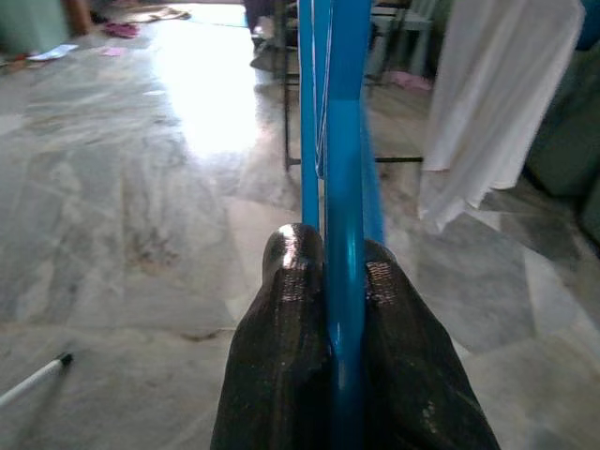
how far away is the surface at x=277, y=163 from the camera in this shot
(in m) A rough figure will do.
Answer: 1.35 meters.
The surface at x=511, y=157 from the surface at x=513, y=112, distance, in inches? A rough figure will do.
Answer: 4 inches.
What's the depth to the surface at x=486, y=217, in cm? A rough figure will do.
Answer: 121 centimeters.
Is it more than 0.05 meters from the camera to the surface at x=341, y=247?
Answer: Yes.
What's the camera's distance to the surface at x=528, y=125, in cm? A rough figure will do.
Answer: 77 centimeters.
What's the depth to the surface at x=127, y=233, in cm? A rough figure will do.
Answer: 106 centimeters.
